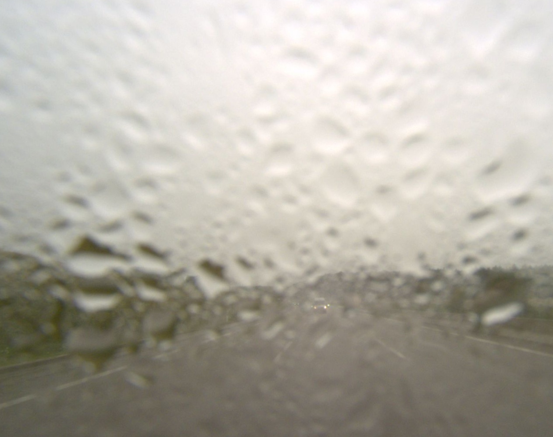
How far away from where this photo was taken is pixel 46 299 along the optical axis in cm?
1930

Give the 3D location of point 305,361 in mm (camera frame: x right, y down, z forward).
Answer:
(834, 4034, 10790)

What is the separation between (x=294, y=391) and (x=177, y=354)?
806 centimetres

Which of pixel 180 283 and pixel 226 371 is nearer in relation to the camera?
pixel 226 371

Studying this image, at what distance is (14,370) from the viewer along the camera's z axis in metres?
11.4

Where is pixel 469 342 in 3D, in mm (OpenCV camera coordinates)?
(7161, 4481, 13444)

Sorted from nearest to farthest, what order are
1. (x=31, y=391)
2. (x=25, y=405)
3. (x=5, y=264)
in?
(x=25, y=405) < (x=31, y=391) < (x=5, y=264)

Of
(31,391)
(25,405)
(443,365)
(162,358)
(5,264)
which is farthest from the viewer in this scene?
(5,264)

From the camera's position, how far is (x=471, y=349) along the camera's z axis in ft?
37.8

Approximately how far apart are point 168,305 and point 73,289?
8609mm

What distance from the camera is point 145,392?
7732 mm

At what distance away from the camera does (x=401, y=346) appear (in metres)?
13.5

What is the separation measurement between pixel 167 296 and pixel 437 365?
108 feet

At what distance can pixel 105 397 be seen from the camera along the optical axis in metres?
7.55

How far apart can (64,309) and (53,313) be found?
35.4 inches

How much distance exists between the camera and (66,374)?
10.7 m

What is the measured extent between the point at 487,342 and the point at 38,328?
18234 mm

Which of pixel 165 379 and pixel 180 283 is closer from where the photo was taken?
pixel 165 379

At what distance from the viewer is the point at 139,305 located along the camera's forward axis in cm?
2774

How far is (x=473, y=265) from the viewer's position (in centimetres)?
282

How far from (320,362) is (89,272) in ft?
81.2

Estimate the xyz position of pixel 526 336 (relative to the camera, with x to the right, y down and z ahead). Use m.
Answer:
(8.78, 3.97, 12.48)

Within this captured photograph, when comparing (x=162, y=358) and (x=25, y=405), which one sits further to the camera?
(x=162, y=358)
